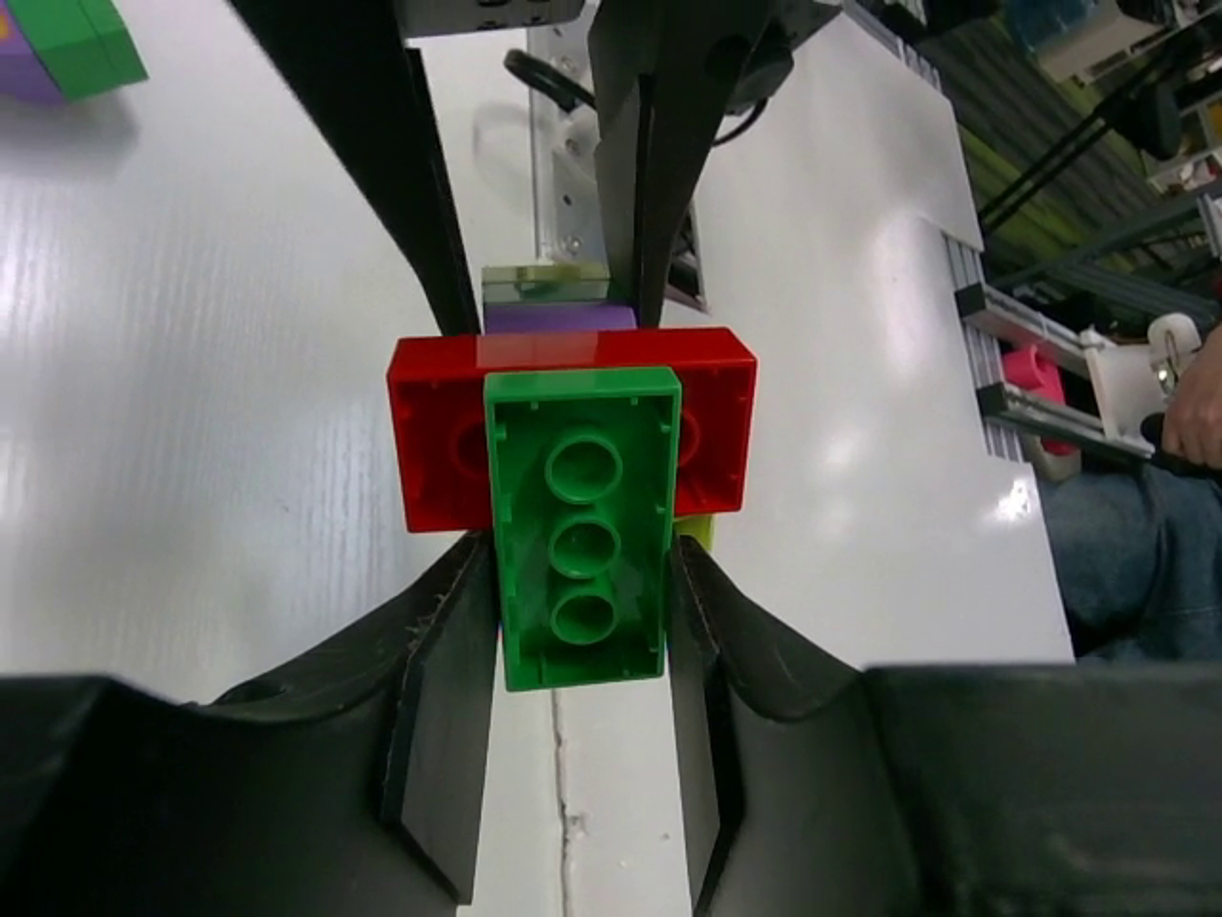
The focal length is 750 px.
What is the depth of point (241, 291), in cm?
30.3
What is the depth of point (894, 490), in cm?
58.2
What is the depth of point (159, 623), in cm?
25.7
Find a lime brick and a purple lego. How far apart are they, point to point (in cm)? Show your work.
Lime brick: pixel (583, 440), depth ≈ 12.1 cm
Purple lego: pixel (503, 316), depth ≈ 15.7 cm
Difference across the image ≈ 3.3 cm
Depth difference = 15.7 - 12.1 = 3.6 cm
Straight-line distance = sqrt(difference across the image^2 + depth difference^2) = sqrt(3.3^2 + 3.6^2) = 4.9 cm
